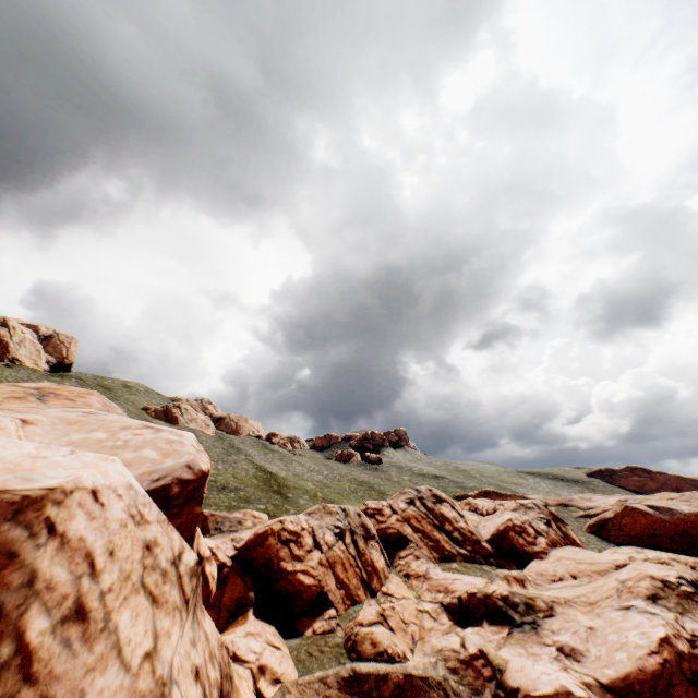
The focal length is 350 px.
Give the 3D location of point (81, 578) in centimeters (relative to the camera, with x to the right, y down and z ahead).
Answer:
(-474, 407, 618)

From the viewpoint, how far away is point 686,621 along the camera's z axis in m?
21.9

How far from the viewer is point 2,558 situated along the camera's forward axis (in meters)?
5.48

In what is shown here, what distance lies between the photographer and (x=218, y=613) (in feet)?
81.1

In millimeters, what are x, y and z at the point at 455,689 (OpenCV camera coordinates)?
(6398, 20508, 21000)

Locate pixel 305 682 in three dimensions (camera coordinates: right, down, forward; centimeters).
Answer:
(-248, 1921, 2012)

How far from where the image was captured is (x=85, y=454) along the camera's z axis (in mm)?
8320

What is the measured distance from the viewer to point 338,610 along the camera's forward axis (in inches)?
1097

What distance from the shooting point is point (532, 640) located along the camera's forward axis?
24500 millimetres

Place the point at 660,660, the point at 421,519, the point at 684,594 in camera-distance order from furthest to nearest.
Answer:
the point at 421,519 → the point at 684,594 → the point at 660,660

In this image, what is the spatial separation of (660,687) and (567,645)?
584cm

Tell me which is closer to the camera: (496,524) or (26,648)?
(26,648)

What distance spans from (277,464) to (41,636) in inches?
2827

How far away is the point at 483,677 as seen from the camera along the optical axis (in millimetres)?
21594

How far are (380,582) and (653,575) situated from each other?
21.2m

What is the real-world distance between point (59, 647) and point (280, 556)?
87.1 feet

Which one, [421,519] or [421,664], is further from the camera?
[421,519]

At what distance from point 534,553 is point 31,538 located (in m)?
49.3

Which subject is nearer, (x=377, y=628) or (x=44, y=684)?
(x=44, y=684)

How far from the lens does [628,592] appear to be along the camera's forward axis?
25.4m

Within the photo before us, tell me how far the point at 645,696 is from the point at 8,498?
96.4 ft

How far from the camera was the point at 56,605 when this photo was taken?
567cm

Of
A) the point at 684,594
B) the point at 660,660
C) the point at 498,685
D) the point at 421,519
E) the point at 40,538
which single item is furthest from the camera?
the point at 421,519
